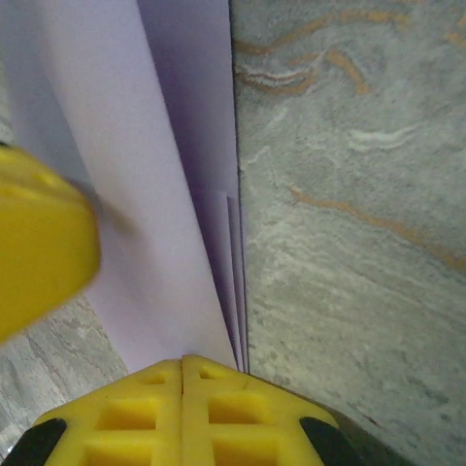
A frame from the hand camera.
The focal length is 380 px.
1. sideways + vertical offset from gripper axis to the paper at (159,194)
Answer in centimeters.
Go 0.5 cm to the left and 4.2 cm up.
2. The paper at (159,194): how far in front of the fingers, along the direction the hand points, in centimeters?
Roughly 1.4 cm ahead of the tips.
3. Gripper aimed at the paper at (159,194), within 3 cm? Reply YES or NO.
NO
